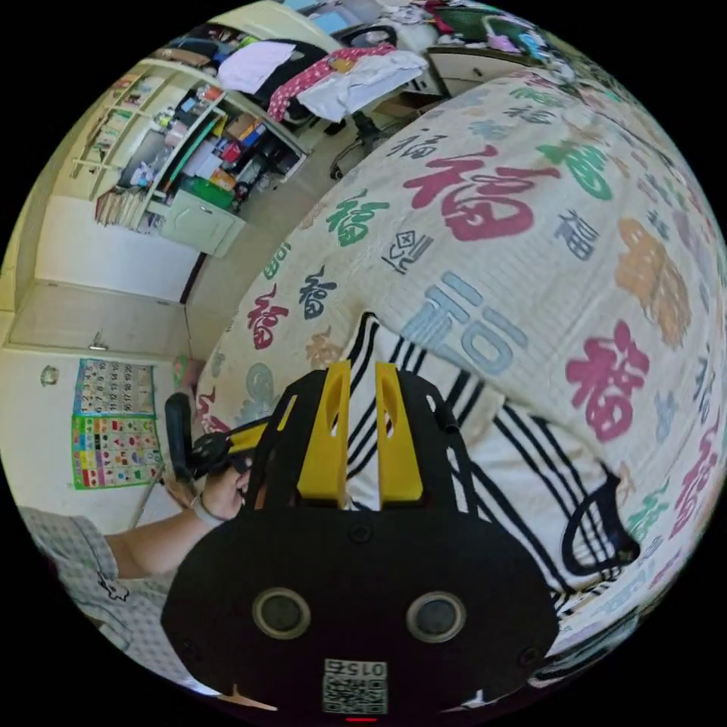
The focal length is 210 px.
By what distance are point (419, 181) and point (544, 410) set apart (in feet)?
0.938

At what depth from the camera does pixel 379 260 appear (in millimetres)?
219

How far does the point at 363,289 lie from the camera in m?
0.223

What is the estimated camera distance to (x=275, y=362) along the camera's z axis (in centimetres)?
27.7

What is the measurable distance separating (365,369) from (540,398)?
0.546ft

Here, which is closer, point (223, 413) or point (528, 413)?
point (528, 413)

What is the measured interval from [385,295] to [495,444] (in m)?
0.177

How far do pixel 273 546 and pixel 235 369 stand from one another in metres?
0.346

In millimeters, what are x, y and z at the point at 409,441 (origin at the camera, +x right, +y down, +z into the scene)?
(16, 27, 74)

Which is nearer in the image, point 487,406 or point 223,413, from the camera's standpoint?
point 487,406

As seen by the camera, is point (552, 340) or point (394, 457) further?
point (552, 340)

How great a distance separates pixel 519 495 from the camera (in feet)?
0.465

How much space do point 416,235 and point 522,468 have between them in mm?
248

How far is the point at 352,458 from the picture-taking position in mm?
222

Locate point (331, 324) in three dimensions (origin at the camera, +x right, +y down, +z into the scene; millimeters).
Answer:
(-38, -48, 236)

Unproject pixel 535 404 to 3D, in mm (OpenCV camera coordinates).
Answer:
(143, 31, 145)

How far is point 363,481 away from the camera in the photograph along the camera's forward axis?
216 millimetres

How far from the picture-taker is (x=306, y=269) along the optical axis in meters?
0.265

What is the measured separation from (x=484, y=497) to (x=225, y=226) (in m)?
1.654

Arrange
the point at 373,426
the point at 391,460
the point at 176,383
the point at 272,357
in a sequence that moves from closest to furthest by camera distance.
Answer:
the point at 391,460 → the point at 373,426 → the point at 272,357 → the point at 176,383

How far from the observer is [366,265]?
226 mm

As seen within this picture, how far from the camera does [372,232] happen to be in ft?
0.735

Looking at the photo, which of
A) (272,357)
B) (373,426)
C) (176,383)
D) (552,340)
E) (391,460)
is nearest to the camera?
(391,460)
